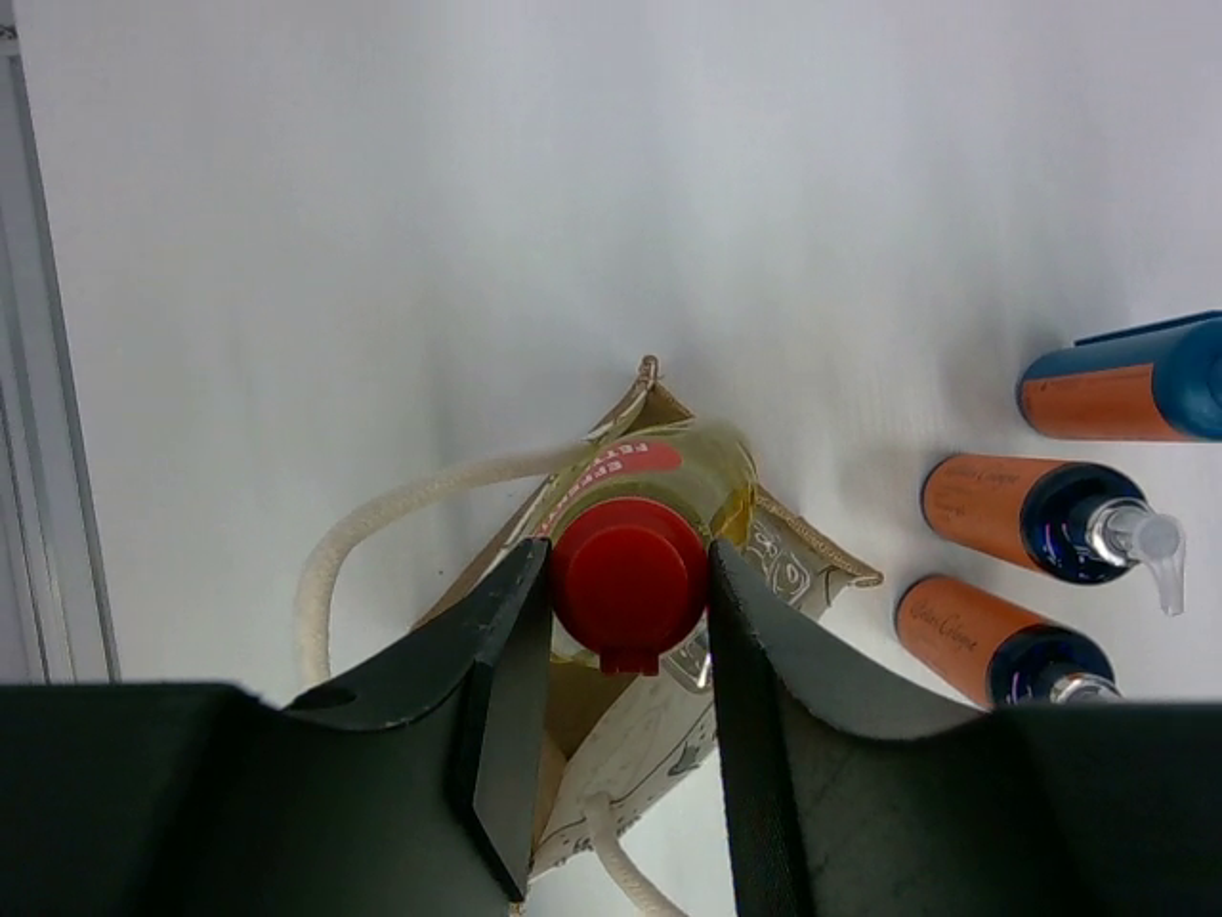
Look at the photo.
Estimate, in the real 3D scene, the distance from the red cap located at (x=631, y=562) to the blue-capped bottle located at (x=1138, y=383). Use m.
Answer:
roughly 0.330 m
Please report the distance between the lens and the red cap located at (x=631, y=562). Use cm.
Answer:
roughly 12.7 cm
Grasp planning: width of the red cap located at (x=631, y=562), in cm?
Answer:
roughly 2.7 cm
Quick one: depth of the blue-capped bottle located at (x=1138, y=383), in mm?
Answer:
roughly 346 mm
